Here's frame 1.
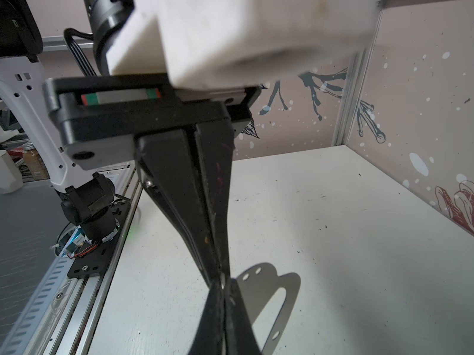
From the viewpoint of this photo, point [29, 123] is 11.1 inches away.
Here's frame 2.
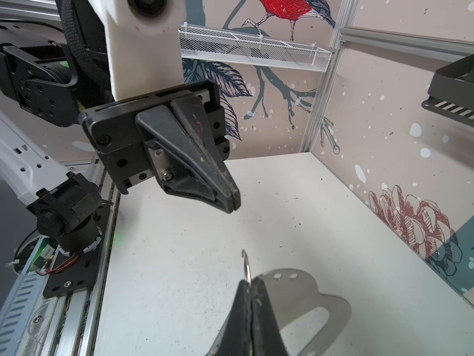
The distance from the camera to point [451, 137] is 17.0 inches.
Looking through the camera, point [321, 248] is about 19.0 inches away.
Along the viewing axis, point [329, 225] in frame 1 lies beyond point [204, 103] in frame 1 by 14.2 inches.
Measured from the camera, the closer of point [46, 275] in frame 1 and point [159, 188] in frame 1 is point [159, 188] in frame 1.
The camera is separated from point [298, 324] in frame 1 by 12.1 inches.
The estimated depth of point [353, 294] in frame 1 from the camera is 13.4 inches.
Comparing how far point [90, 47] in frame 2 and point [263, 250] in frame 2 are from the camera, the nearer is point [90, 47] in frame 2.
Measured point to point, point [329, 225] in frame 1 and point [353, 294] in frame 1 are 5.5 inches apart.
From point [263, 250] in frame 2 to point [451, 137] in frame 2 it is 20.0 inches.
